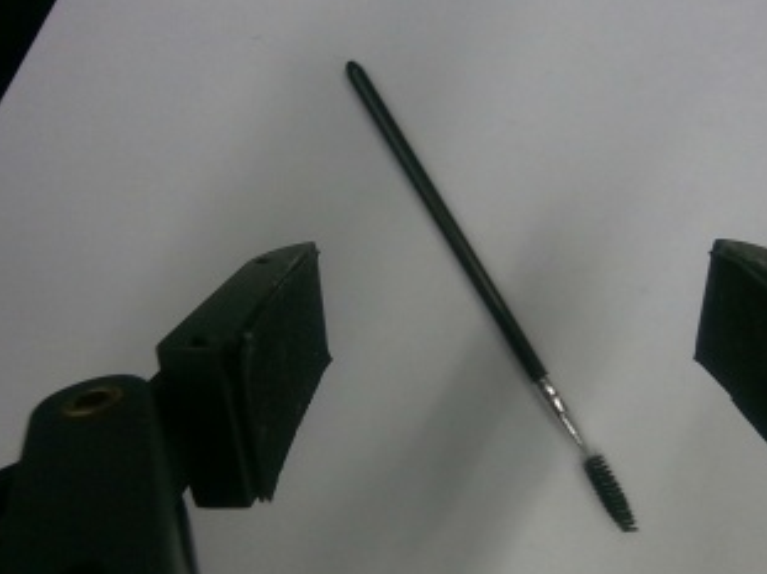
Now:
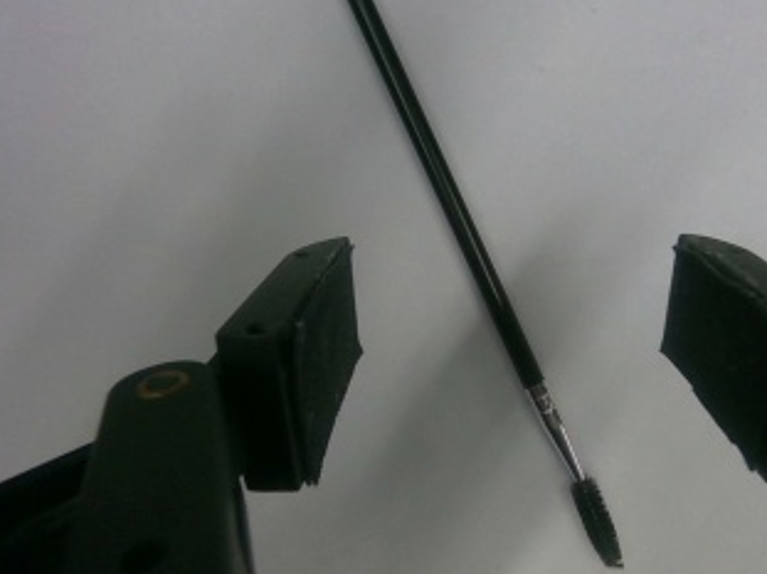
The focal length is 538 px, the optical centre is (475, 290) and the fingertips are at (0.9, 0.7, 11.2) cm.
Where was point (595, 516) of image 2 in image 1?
[607, 487]
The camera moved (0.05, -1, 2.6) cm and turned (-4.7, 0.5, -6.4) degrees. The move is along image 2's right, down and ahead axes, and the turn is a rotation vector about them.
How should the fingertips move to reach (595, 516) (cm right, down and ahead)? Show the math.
Match in image 1: (607, 487)
Lens distortion: small
With the camera's turn undone = (607, 487) rotated by (4.7, -0.5, 6.4) degrees = (579, 451)
Parallax in y = 451 - 516 = -65 px
Pixels from centre = 451 - 290 = 161 px
Depth = (focal length * move down - pixels from centre * move ahead) / parallax = (538 * (-1) - 161 * 2.6) / (-65) = (-538 - 418.6) / (-65) = -956.6 / (-65) = 14.7 cm
Right of the camera = (x - centre x) * depth / focal length = (595 - 475) * 14.7 / 538 = 3.3 cm
Down from the camera = (y - centre y) * depth / focal length = (516 - 290) * 14.7 / 538 = 6.2 cm
Offset = (right, down, depth) - fingertips = (3.3, 6.2, 14.7) - (0.9, 0.7, 11.2) = (2.4, 5.5, 3.5) cm
Between the fingers? no
